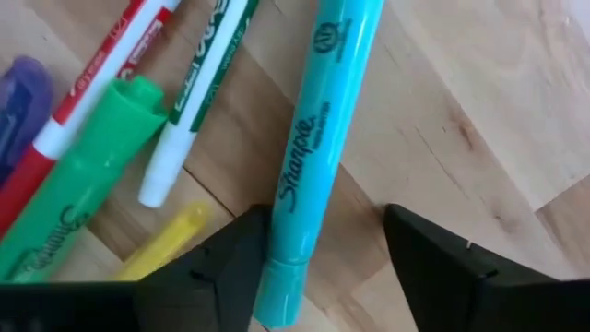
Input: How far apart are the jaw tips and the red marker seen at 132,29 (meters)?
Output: around 0.085 meters
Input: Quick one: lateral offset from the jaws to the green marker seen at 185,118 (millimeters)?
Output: 44 millimeters left
